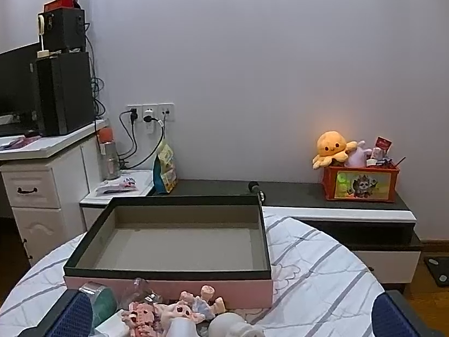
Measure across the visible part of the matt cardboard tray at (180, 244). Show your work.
Actual size ≈ 30.3 cm
Edges: (74, 251), (267, 251)
Size in pixels = 267 - 74 = 193 px
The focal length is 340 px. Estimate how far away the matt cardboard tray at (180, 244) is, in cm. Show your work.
Depth = focal length * actual size / size in pixels = 340 * 30.3 / 193 = 53.4 cm
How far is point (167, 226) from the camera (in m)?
0.624
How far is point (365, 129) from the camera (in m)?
1.507
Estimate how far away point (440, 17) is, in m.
1.224
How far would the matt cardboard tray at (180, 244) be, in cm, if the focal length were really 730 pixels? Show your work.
Depth = focal length * actual size / size in pixels = 730 * 30.3 / 193 = 114.6 cm
